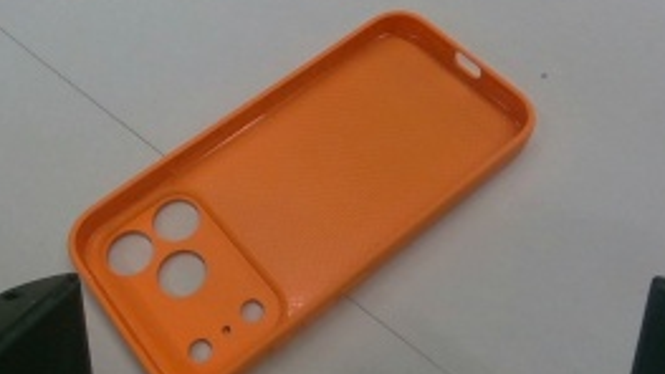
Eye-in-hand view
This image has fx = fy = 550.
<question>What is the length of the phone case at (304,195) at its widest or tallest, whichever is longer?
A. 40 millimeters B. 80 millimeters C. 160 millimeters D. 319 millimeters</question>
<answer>C</answer>
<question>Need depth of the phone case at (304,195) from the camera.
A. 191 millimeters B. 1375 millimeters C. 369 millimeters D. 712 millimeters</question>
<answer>A</answer>
